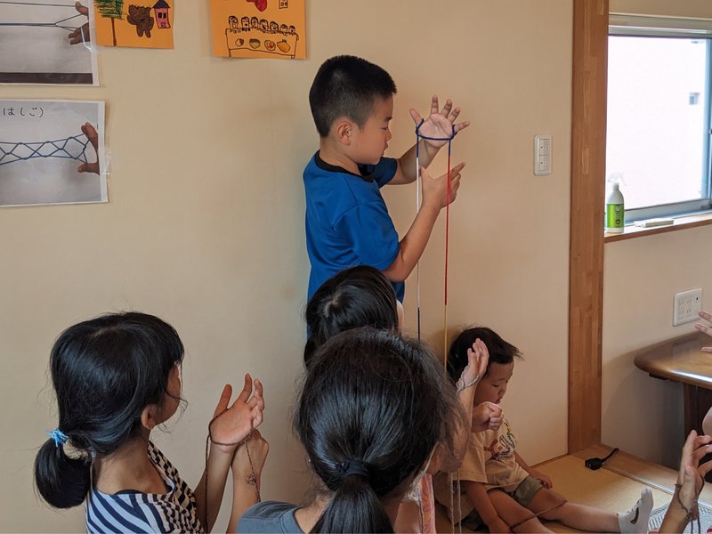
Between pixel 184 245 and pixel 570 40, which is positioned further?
pixel 570 40

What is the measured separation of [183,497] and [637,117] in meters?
1.90

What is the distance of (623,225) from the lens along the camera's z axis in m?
2.23

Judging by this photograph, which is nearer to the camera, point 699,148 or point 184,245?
point 184,245

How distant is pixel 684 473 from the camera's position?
122cm

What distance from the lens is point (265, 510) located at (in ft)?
3.37

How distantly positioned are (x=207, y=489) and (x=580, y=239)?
1295mm

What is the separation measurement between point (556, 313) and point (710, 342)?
26.7 inches

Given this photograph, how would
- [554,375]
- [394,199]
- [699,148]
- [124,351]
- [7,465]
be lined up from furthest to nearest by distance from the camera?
[699,148] > [554,375] > [394,199] > [7,465] > [124,351]

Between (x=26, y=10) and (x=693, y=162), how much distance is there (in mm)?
2217

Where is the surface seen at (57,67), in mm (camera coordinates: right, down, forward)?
(-541, -362, 1327)

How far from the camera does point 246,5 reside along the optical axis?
1477 mm

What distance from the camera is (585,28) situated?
1975 millimetres

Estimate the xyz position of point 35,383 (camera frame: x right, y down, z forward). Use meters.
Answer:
(-0.60, 0.22, 1.38)

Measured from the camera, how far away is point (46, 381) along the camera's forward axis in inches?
54.6

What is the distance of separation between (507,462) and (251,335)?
74cm

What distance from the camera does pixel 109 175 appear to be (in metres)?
1.40

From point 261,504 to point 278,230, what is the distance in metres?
0.69

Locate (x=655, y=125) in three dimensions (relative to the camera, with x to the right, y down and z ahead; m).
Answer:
(1.01, -0.48, 2.46)

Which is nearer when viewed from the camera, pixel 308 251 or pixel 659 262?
pixel 308 251

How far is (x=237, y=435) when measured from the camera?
121 centimetres

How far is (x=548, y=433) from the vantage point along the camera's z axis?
6.93 ft

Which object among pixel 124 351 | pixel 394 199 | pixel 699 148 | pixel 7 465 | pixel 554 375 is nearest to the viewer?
pixel 124 351
